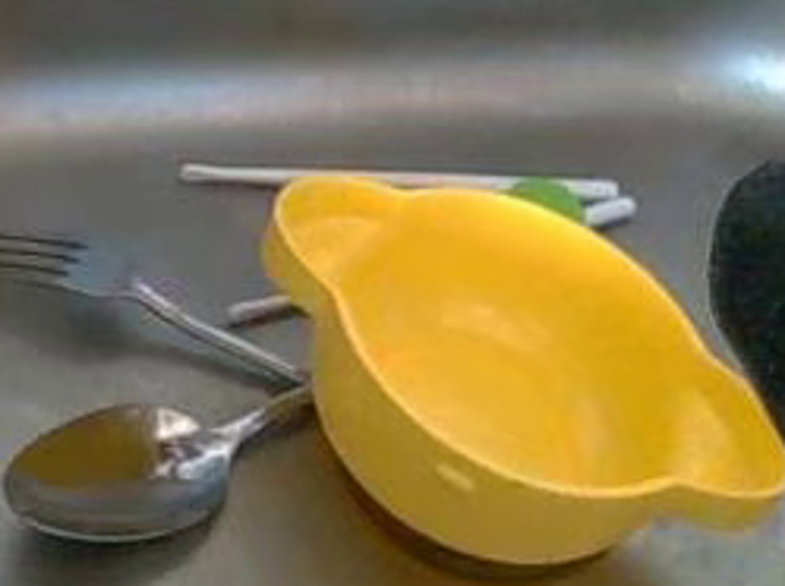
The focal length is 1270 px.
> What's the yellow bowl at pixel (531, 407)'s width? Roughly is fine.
Looks like 12 centimeters.
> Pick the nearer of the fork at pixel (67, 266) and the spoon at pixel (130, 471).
It looks like the spoon is nearer.
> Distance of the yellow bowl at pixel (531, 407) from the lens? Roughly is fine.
34 centimeters from the camera.
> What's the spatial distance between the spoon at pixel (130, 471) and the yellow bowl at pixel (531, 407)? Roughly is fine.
It comes to 11 centimeters.
